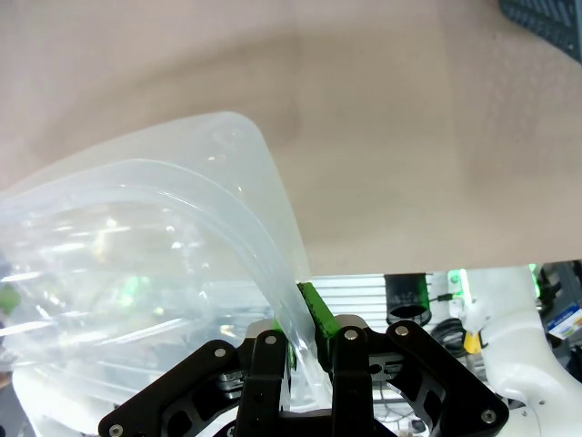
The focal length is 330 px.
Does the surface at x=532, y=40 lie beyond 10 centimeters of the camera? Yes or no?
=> Yes.
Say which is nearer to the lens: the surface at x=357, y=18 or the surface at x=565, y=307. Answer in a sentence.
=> For the surface at x=357, y=18 versus the surface at x=565, y=307, closer to the camera is the surface at x=357, y=18.
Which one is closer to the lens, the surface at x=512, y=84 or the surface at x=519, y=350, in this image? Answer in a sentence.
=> Weighing the surface at x=512, y=84 against the surface at x=519, y=350 for camera distance, the nearer is the surface at x=512, y=84.
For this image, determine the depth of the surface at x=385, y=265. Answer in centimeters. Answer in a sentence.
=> The distance from the camera to the surface at x=385, y=265 is 38.3 centimeters.
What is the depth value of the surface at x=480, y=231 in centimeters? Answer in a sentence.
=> The range from the camera to the surface at x=480, y=231 is 32.9 centimeters.
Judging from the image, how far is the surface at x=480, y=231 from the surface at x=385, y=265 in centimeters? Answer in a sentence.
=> The distance separating the surface at x=480, y=231 and the surface at x=385, y=265 is roughly 12.1 centimeters.
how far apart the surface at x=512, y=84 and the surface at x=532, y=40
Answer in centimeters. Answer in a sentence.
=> A straight line from the surface at x=512, y=84 to the surface at x=532, y=40 would be 4.6 centimeters long.
